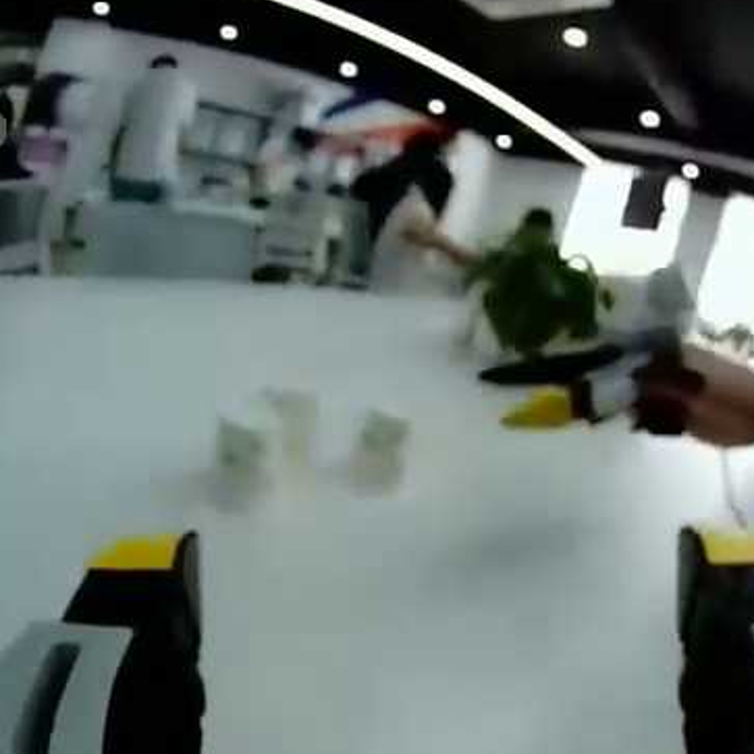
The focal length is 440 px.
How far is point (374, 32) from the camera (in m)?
3.128
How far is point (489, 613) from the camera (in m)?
0.292
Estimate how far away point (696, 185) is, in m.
4.621
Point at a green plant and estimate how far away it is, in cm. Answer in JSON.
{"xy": [536, 298], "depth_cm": 78.3}
